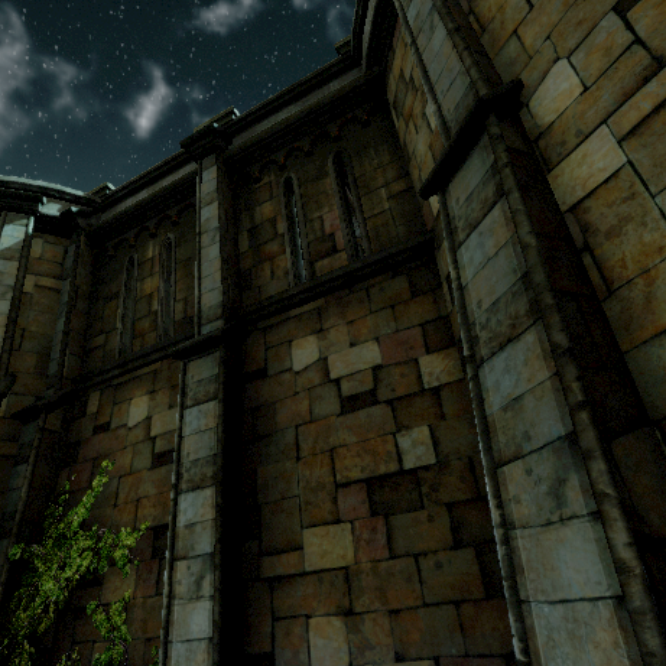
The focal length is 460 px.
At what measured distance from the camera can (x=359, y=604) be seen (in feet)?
14.6

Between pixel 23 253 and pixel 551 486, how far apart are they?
9862 mm

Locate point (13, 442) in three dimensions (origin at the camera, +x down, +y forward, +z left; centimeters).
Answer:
(184, 728, 531)

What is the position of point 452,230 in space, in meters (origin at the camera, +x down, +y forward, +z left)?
(-0.93, 4.40, -1.09)

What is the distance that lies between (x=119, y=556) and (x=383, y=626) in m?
3.55

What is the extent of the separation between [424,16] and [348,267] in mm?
3065

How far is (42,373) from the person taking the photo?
8170 mm

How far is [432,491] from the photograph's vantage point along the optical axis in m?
4.73

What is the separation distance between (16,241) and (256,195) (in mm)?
4940

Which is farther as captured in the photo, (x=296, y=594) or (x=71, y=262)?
(x=71, y=262)

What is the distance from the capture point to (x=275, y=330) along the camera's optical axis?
270 inches

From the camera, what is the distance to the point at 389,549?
4.60 metres

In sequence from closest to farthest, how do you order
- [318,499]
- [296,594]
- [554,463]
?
[554,463], [296,594], [318,499]

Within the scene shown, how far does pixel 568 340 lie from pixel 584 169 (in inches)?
67.0

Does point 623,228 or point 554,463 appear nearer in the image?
point 554,463

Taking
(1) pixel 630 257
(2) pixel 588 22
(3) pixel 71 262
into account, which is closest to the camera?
(1) pixel 630 257

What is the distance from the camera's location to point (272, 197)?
829 centimetres

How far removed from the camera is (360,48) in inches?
330

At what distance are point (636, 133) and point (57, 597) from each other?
772cm

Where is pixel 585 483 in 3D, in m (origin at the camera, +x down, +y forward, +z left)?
(0.82, 2.52, -1.35)

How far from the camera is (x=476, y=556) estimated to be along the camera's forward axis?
4263 millimetres

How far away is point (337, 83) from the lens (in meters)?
8.68

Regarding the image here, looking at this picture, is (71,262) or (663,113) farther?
(71,262)
